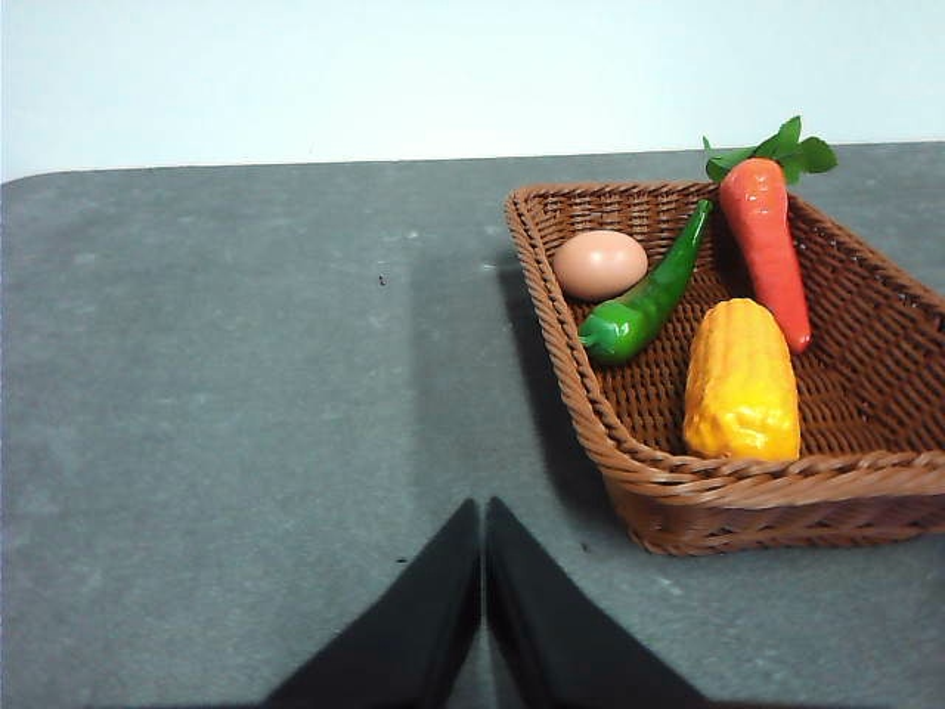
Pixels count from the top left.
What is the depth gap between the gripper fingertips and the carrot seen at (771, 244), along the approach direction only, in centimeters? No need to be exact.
30 centimeters.
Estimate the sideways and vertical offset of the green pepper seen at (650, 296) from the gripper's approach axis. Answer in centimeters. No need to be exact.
The in-plane displacement from the gripper axis to the green pepper seen at (650, 296) amounts to 9 centimeters to the right and 3 centimeters down.
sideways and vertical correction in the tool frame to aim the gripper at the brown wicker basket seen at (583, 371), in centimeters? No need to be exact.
Go 4 centimeters to the right and 3 centimeters down.
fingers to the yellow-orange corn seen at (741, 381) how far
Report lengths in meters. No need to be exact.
I'd put it at 0.19 meters.
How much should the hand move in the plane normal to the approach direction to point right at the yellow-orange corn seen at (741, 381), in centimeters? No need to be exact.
The sideways and vertical offset from the gripper's axis to the yellow-orange corn seen at (741, 381) is 10 centimeters to the right and 4 centimeters down.
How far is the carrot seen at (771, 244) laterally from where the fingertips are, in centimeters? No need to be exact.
It's 17 centimeters to the right.
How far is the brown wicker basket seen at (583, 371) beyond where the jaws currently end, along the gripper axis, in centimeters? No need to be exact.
15 centimeters forward.
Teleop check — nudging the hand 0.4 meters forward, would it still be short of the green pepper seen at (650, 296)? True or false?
false
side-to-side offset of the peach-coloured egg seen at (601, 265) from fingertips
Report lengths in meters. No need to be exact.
I'd say 0.07 meters to the right.
